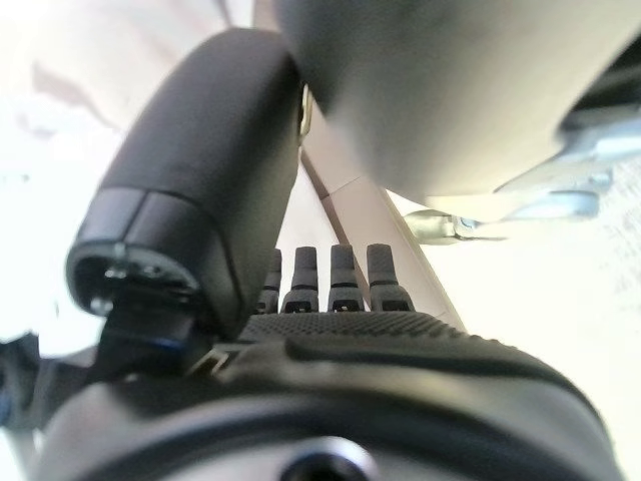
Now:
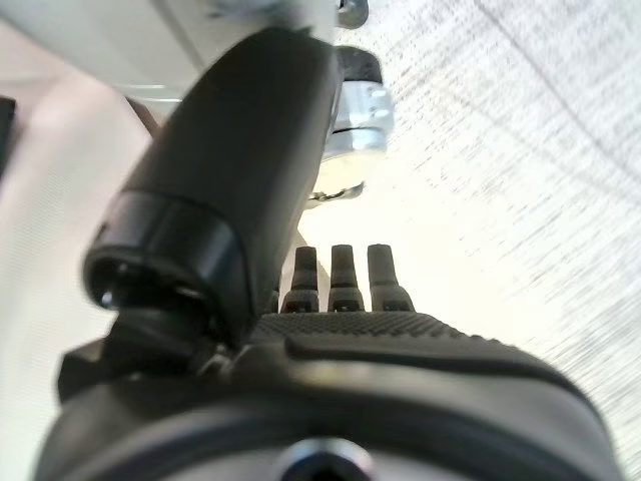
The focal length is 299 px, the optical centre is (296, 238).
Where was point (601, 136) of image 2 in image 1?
out of view
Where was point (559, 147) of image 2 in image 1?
out of view
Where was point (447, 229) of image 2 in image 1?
[605, 290]
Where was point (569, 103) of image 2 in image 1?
out of view
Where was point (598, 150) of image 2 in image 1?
out of view
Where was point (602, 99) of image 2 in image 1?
out of view
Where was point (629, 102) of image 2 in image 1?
out of view
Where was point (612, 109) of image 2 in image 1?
out of view
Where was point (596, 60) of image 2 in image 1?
out of view
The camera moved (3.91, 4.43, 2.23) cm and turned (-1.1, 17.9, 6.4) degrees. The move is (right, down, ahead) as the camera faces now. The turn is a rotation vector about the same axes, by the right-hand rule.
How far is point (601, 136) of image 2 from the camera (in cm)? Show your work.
In image 1: out of view, so can't triangulate
Depth by eye ~ 53.6 cm
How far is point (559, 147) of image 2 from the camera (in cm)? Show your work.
In image 1: out of view, so can't triangulate
Depth by eye ~ 55.1 cm
